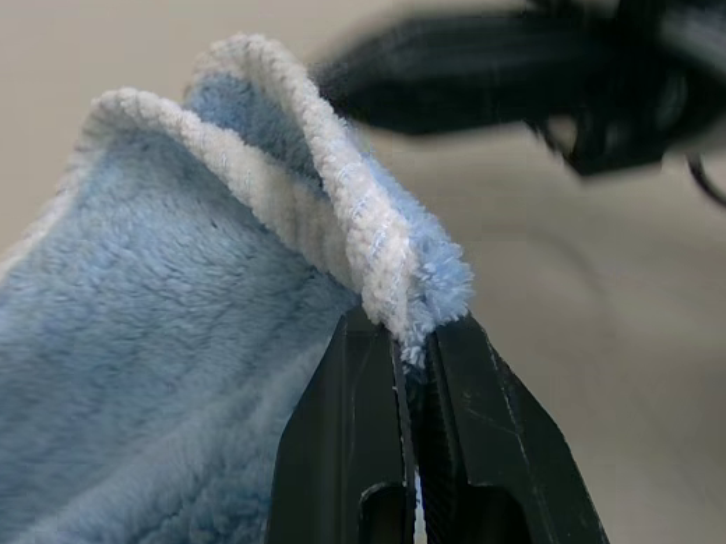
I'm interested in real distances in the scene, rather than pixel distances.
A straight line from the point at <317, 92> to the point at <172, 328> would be 60 millimetres long.
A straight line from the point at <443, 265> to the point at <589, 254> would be 196 millimetres long.
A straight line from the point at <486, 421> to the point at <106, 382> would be 89 millimetres long.
